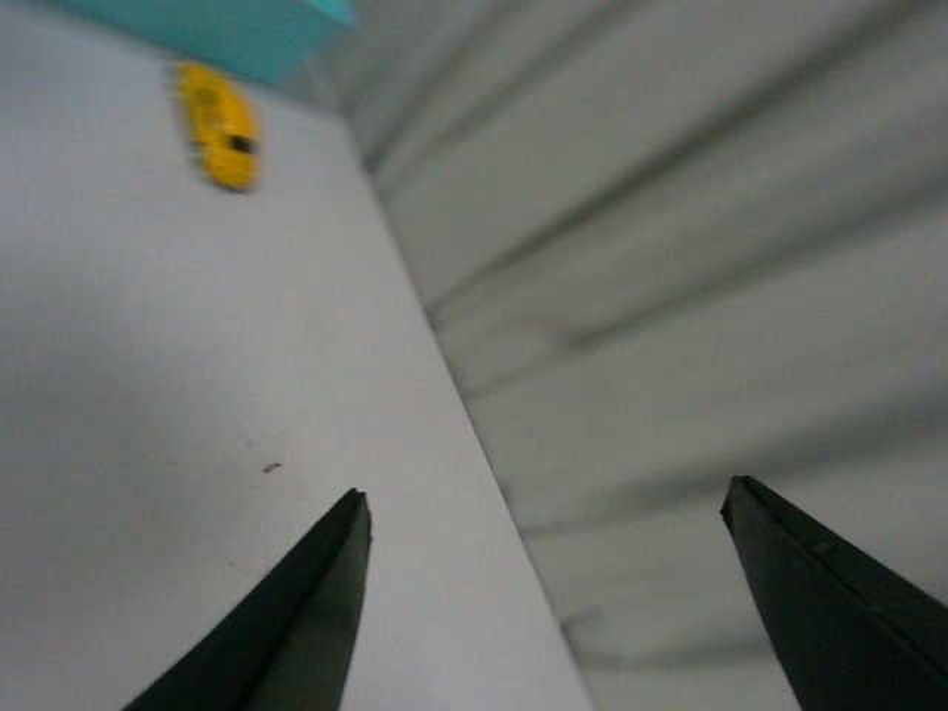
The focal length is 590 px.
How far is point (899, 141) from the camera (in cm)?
33.6
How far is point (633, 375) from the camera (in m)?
0.441
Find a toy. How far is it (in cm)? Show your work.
Pixel: (219, 125)
Opposite edges: (201, 65), (243, 191)
Apparent size = sqrt((243 - 201)**2 + (191 - 65)**2) = 133 px
Actual size ~ 8.9 cm
Depth = focal length * actual size / apparent size = 590 * 8.9 / 133 = 39.5 cm
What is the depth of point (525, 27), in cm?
44.0
